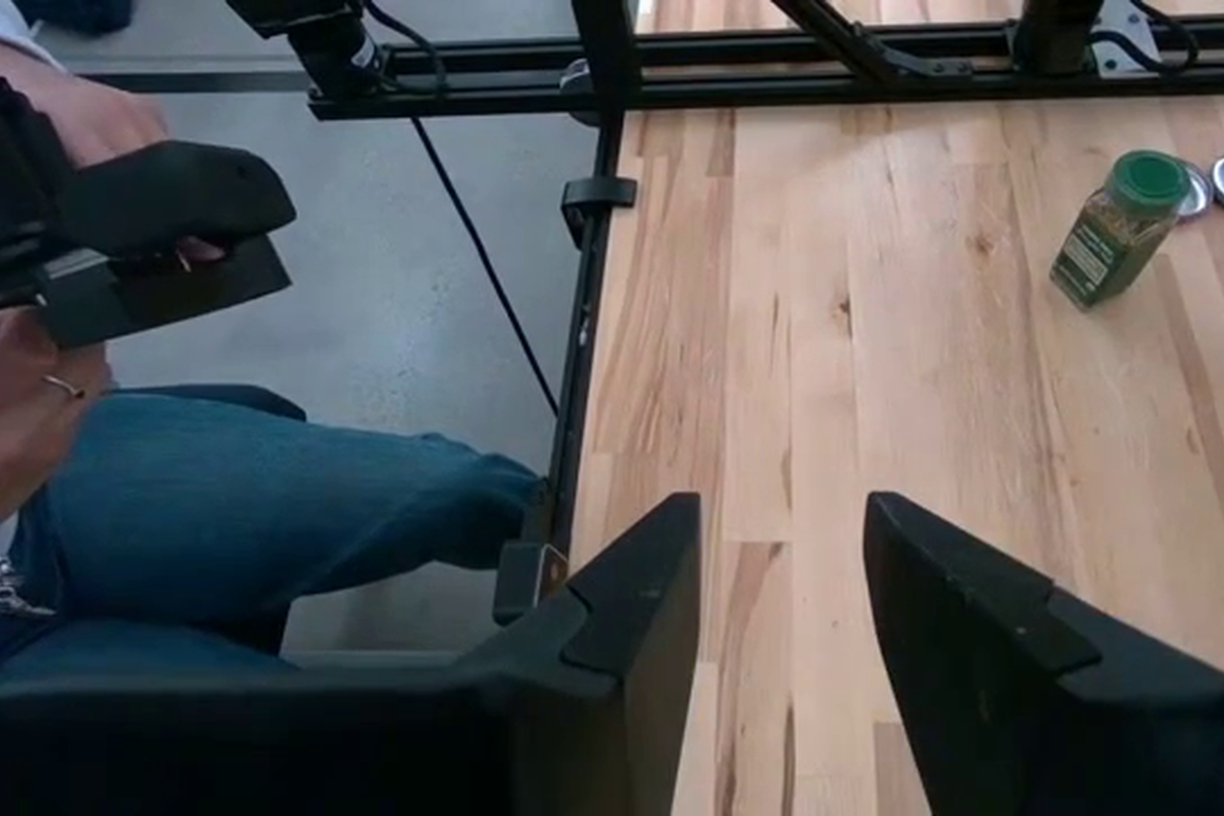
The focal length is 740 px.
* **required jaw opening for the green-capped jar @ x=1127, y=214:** 5 cm.
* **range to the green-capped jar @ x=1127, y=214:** 44 cm.
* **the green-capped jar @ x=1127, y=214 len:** 11 cm.
